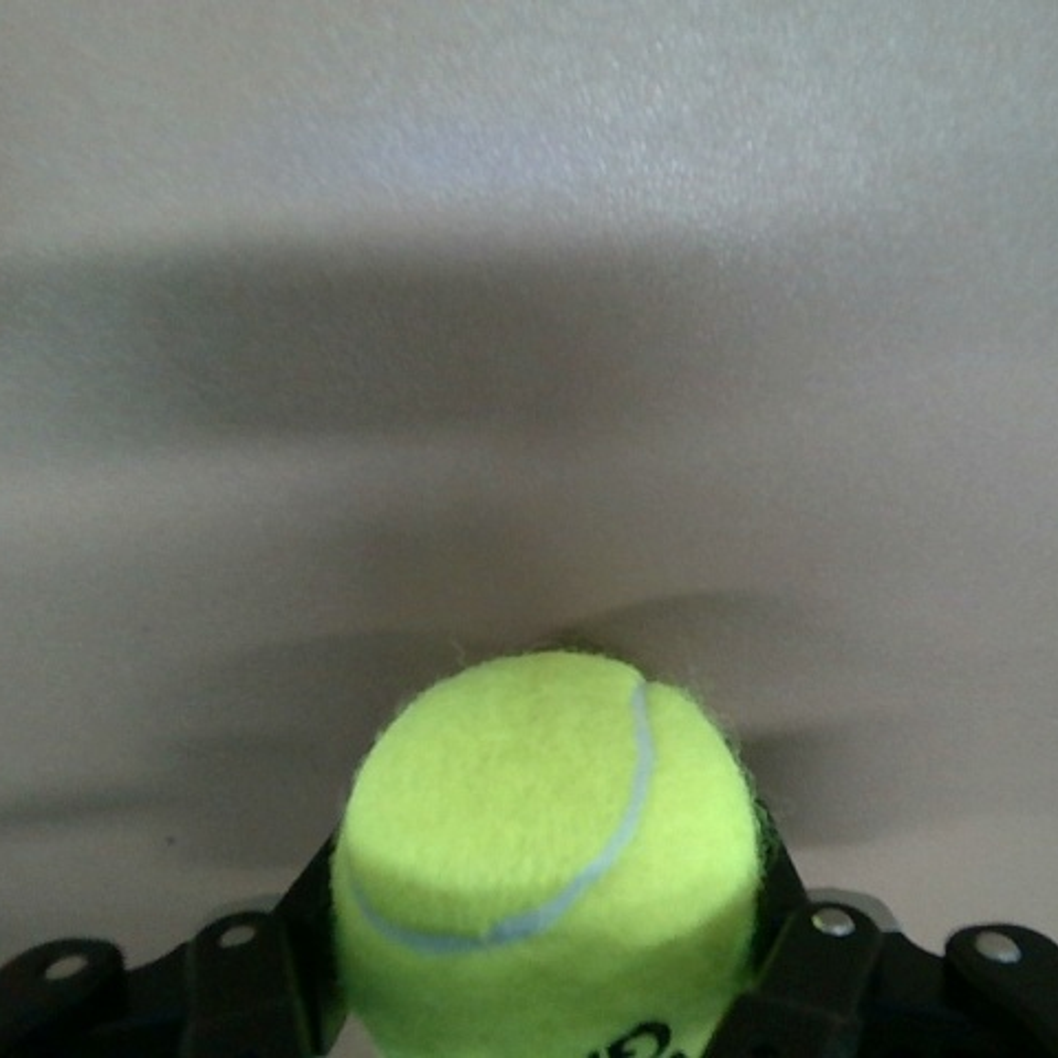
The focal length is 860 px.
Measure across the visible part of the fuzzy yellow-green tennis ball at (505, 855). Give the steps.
Physical size ≈ 6.1 cm
Edges: (333, 855), (757, 855)
Size in the image = 757 - 333 = 424 px
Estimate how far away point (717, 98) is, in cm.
12.7
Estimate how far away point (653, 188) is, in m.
0.130
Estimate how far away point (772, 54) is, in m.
0.125
